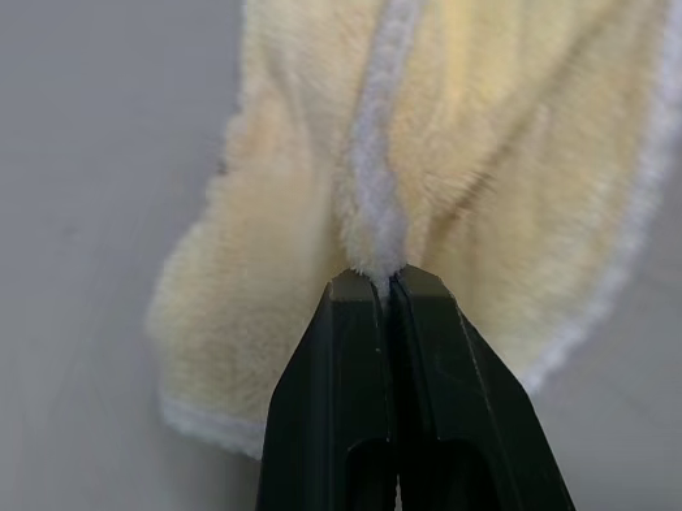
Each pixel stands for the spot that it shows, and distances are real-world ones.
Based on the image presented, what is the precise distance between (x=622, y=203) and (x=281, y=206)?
7.6 cm

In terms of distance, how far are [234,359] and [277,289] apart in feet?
0.06

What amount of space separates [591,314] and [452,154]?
4.5 centimetres

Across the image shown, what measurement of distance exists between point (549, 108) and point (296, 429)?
8.9 cm

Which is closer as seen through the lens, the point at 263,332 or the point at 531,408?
the point at 531,408

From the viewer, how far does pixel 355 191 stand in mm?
101

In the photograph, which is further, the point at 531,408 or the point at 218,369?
the point at 218,369

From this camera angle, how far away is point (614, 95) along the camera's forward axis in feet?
0.37

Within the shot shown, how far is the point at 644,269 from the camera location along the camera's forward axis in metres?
0.11

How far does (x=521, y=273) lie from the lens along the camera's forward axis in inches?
4.26

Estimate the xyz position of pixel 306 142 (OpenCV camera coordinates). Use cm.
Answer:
(-0.9, -2.8, 12.8)

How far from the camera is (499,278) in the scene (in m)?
0.11

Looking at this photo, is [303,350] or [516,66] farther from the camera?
[516,66]

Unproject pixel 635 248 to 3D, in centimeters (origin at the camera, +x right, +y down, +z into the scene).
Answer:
(6.3, -0.1, 11.0)

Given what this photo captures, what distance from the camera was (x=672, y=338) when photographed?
0.11 meters

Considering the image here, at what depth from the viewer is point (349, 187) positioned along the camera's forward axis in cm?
10.2

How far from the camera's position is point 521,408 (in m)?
0.07

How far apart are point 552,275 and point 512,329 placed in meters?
0.01

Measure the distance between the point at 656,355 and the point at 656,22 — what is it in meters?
0.07

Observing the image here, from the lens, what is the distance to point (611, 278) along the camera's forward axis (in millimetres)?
108

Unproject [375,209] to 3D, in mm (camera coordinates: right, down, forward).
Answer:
(6, -9, 97)
